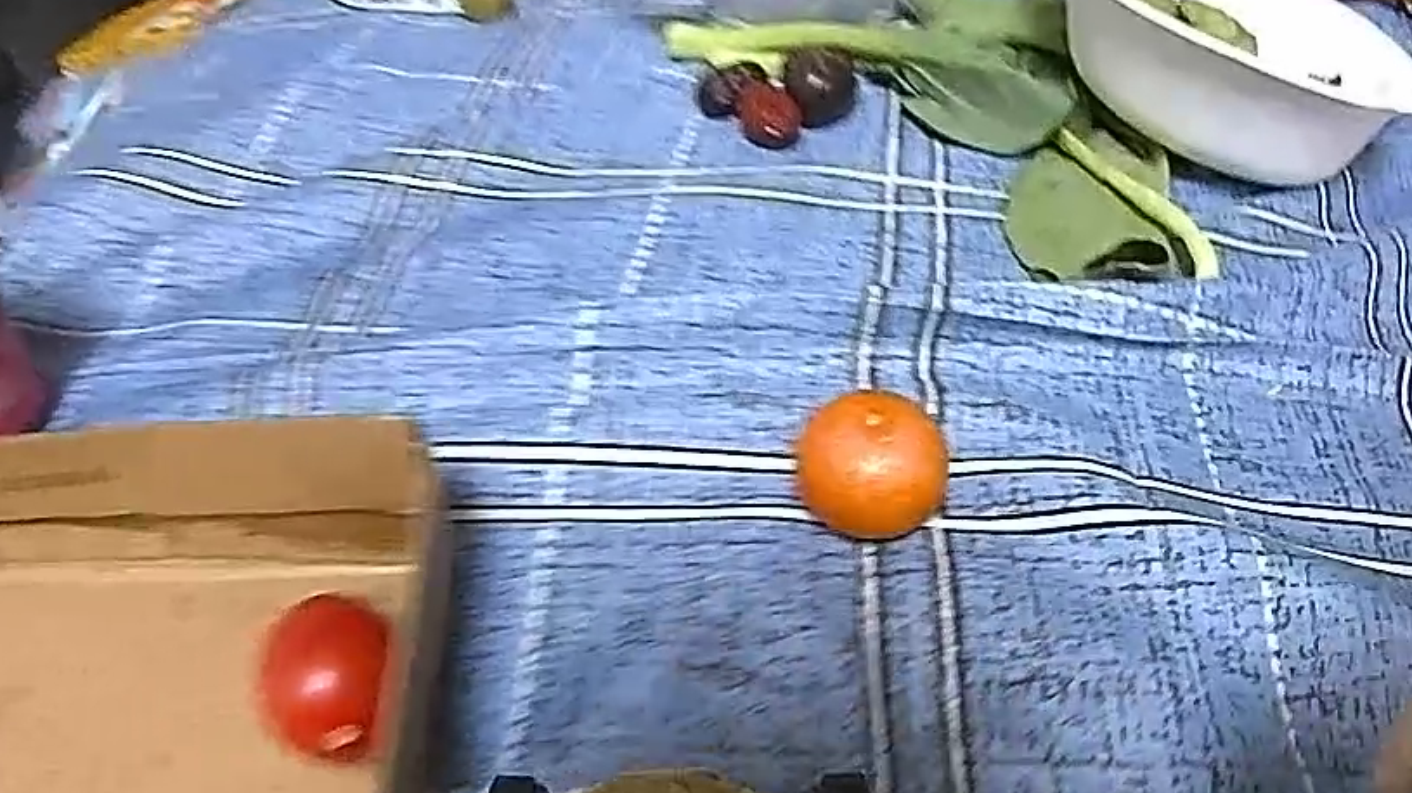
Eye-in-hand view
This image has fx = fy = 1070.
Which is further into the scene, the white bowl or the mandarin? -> The white bowl
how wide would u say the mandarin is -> 3.2 centimetres
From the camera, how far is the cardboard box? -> 21.2 centimetres
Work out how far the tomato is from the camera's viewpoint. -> 17.9 centimetres
